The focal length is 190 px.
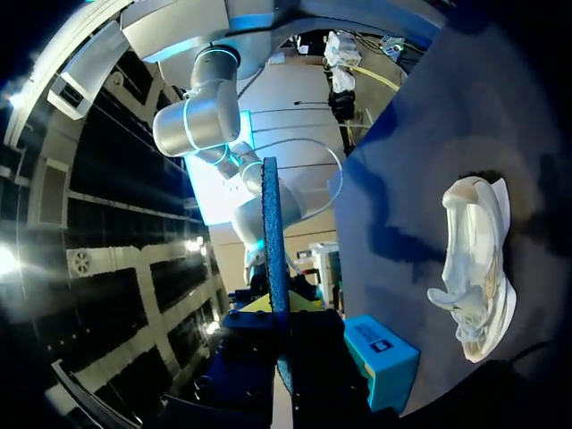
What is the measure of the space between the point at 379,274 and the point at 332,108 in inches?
87.61

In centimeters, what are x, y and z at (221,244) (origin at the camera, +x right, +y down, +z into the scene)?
(-76.8, 30.8, 219.9)

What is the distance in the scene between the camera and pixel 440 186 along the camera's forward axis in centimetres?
27.1

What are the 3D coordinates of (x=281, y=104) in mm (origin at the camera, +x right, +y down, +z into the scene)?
(-32, -1500, 2144)

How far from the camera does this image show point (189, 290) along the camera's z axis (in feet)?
17.421

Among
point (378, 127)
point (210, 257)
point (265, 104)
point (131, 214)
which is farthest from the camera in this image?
point (210, 257)

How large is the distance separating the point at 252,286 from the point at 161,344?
5572 millimetres

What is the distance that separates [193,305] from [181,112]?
656.7 cm

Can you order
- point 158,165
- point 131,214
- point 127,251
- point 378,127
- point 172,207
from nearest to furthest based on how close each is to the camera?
point 378,127, point 127,251, point 131,214, point 158,165, point 172,207

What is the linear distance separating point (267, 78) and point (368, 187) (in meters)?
2.432

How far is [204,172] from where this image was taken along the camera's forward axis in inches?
61.73

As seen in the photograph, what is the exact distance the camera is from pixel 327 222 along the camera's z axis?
2.245 m

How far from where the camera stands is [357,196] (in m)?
0.688

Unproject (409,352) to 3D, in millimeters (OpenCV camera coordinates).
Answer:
(325, 346, 315)

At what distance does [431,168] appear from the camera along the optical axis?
288 millimetres

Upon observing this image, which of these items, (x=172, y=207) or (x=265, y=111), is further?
(x=172, y=207)

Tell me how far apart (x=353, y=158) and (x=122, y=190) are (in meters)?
4.879

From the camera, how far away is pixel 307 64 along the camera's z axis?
2.097m

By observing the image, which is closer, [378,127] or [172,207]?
[378,127]

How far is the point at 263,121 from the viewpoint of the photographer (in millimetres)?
2158

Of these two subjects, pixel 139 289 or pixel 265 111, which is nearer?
pixel 265 111

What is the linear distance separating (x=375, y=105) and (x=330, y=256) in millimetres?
1585

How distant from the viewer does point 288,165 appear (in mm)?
2181
